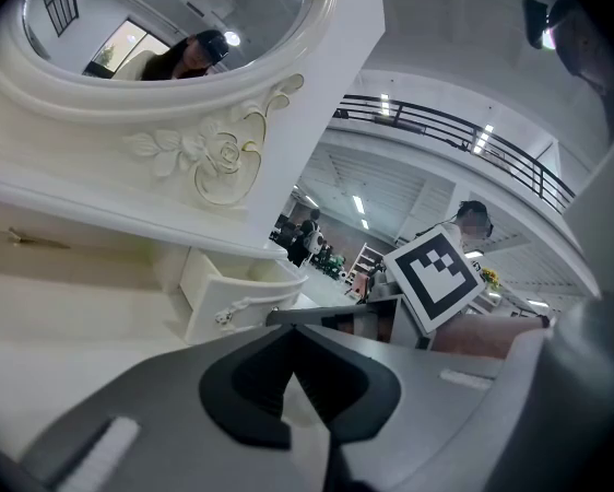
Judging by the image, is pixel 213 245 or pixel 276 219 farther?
pixel 276 219

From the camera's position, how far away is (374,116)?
249.5 centimetres

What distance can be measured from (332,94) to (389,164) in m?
2.415

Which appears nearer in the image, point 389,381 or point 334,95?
point 389,381

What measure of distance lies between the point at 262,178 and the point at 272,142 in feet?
0.278

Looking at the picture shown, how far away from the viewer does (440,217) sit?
116.29 inches

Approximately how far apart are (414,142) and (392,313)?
274.9 centimetres

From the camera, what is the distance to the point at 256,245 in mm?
211

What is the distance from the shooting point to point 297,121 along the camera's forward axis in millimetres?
354

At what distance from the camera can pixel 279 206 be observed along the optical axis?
0.469 m

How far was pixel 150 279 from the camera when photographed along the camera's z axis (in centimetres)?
15.1

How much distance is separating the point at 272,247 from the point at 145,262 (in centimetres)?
18.6

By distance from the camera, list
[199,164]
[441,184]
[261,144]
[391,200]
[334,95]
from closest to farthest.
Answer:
[199,164] → [261,144] → [334,95] → [441,184] → [391,200]

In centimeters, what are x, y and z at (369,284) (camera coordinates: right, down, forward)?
(7.3, 4.4, 18.3)

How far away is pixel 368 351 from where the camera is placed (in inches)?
2.84

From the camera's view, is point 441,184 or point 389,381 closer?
point 389,381

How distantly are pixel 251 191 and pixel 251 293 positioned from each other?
272 millimetres

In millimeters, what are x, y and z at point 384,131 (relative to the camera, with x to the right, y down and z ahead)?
(1168, -1683, 2066)

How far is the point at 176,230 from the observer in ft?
0.377

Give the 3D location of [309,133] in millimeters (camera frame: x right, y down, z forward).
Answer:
(12, -320, 418)

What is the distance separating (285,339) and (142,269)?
0.207m

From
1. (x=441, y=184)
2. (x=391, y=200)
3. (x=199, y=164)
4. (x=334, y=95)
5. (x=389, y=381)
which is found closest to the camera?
(x=389, y=381)

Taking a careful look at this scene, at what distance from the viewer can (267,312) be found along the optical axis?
0.176 m
